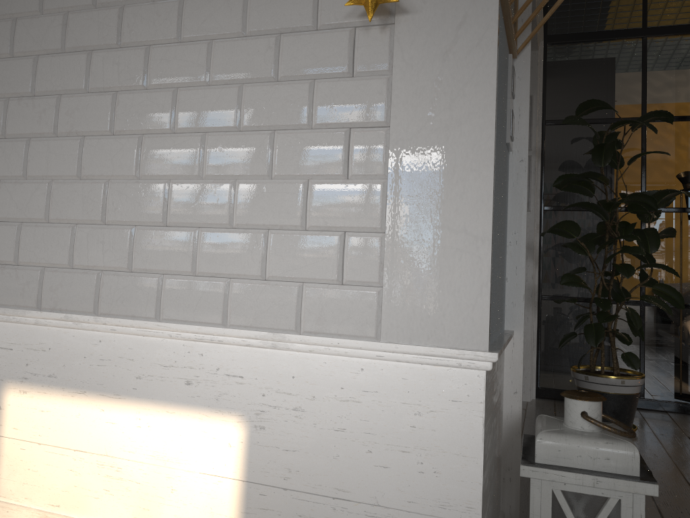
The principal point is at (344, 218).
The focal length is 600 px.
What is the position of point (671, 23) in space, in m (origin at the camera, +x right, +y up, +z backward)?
(2.06, 1.23, -3.76)

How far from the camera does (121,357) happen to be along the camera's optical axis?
1.54 m

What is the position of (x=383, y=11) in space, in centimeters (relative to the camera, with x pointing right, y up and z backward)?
(9, 48, -137)

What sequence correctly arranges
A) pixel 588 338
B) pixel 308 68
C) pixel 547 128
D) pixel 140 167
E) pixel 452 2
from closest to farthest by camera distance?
pixel 452 2
pixel 308 68
pixel 140 167
pixel 588 338
pixel 547 128

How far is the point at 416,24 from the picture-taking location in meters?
1.34

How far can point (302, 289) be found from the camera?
137cm

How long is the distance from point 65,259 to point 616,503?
149cm

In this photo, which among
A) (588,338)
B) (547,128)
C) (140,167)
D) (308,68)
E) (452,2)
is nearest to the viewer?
(452,2)

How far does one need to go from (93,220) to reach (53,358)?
39cm

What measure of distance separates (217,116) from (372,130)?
406 mm

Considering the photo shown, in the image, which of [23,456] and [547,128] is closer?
[23,456]

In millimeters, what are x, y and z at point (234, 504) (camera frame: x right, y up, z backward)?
(-260, -671, -1397)

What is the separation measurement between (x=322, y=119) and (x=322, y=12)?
0.85 feet

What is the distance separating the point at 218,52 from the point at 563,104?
3010 millimetres

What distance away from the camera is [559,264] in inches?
151

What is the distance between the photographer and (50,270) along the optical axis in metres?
1.61

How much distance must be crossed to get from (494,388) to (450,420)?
0.24 meters

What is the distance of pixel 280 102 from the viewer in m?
1.43

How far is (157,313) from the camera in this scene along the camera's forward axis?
149 cm

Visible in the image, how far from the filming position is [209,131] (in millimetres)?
1498

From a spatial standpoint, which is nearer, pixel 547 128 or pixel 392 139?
pixel 392 139

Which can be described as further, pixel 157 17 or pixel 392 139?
pixel 157 17

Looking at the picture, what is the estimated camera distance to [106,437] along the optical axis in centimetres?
153
